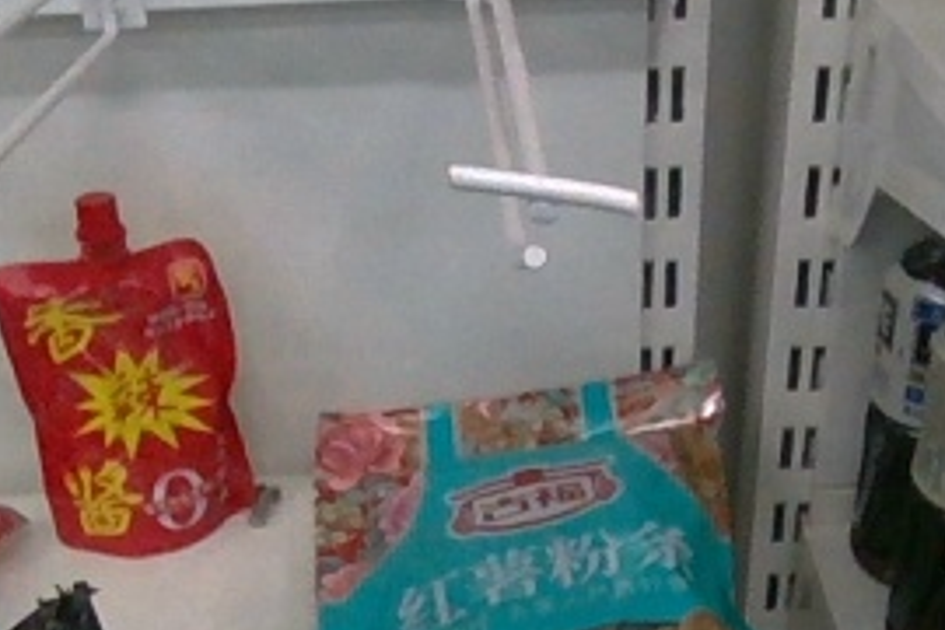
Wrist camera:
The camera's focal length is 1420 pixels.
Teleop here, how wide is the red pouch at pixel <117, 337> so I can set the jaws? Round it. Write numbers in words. nine centimetres
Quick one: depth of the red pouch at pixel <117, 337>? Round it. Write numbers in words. sixty-two centimetres
